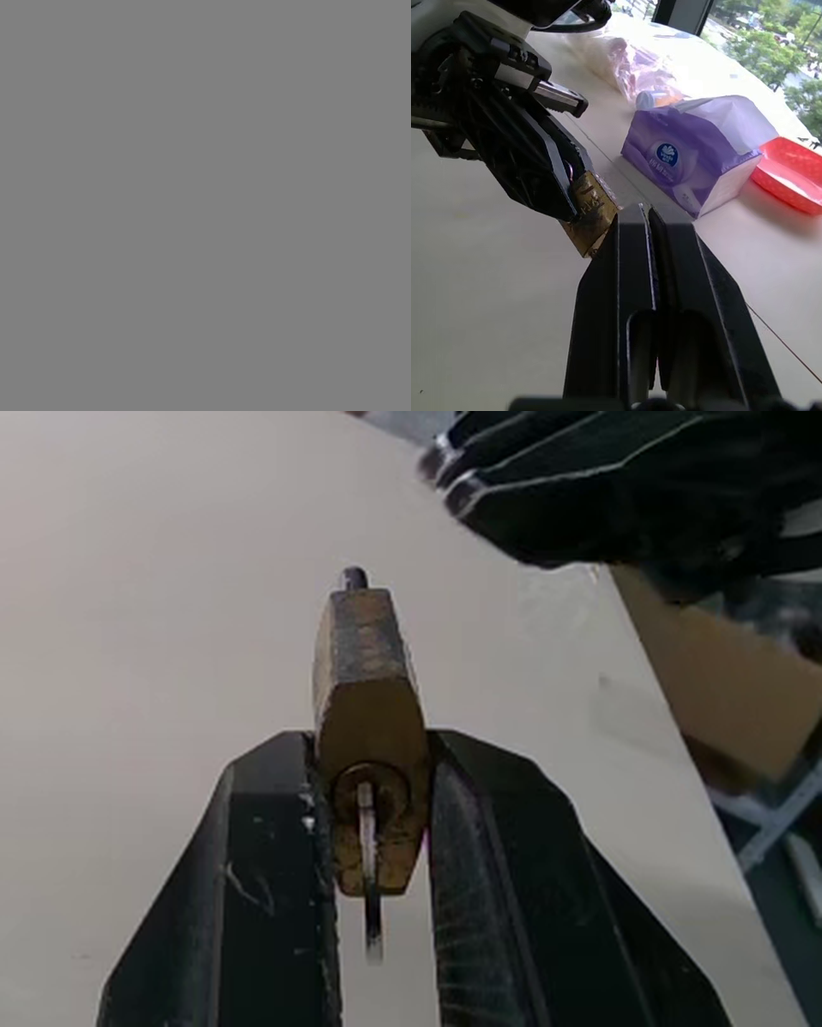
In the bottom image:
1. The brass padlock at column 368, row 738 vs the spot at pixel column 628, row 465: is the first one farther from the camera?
no
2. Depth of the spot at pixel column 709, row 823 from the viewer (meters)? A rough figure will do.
It's about 0.43 meters away.
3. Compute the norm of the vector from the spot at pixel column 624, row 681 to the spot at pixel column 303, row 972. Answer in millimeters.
Around 455 millimeters.
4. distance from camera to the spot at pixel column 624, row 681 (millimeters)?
I'd say 504 millimeters.
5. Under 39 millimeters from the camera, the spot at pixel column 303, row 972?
no
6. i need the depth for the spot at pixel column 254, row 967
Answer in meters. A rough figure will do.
Depth: 0.06 meters.
